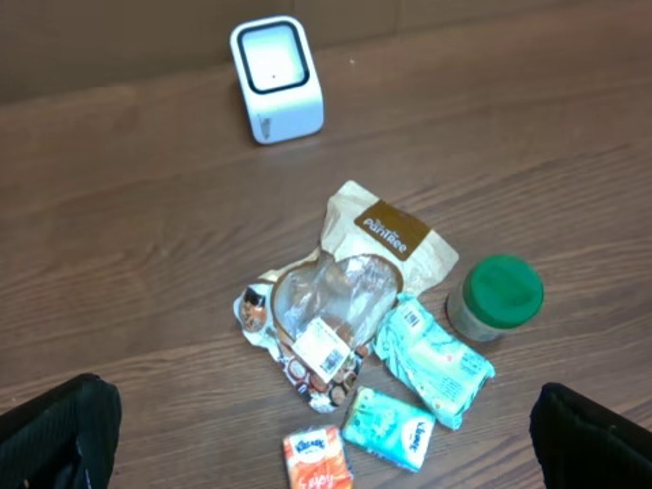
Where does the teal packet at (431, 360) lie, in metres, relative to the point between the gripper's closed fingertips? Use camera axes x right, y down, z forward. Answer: (0.107, 0.078, 0.332)
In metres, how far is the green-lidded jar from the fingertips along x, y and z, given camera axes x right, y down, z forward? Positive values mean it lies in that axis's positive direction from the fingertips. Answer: (0.157, 0.014, 0.295)
